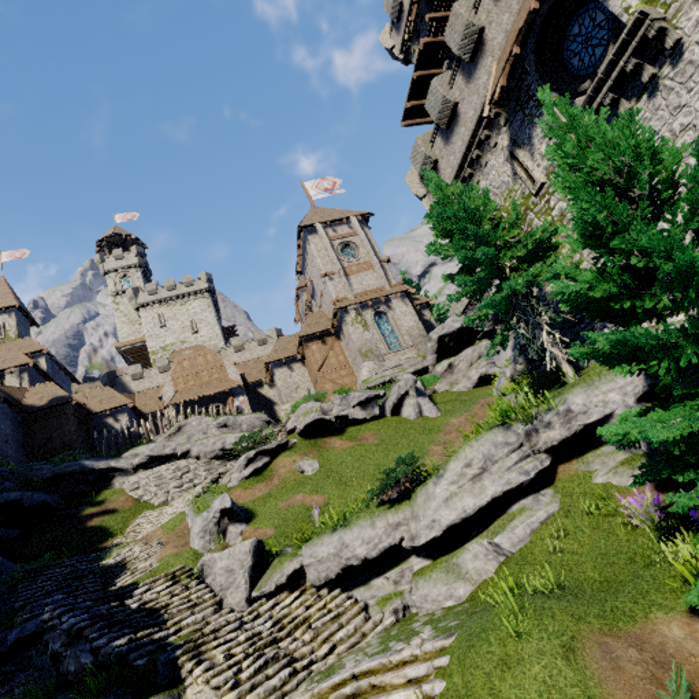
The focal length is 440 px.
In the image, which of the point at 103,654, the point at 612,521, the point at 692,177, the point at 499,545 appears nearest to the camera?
the point at 692,177

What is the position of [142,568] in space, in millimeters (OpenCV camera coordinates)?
(-7241, 7704, 15476)

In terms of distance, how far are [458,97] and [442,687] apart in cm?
2125

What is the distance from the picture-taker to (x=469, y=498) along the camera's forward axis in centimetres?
983

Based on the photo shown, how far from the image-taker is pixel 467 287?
14.9 m

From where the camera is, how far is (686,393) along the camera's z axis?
5.80 metres

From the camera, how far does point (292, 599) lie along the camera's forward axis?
11.9m

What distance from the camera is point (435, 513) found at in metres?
10.2

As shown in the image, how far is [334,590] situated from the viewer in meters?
12.0

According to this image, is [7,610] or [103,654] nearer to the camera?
[103,654]

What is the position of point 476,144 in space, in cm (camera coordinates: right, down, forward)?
(570, -914, 1950)

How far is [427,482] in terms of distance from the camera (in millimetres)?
10985

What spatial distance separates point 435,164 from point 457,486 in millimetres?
17761

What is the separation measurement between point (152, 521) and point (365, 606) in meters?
14.7

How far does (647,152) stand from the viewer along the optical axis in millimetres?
5610

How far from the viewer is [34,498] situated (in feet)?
72.3

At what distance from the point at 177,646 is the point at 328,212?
37531 millimetres

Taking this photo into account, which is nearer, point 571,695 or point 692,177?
point 571,695

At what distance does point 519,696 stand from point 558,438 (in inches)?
229

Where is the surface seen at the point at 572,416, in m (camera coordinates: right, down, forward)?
(5.05, 1.52, 9.75)

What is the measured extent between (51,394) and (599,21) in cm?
3827

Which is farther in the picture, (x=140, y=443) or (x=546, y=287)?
(x=140, y=443)

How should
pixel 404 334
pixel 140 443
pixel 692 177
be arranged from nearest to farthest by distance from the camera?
pixel 692 177 → pixel 140 443 → pixel 404 334
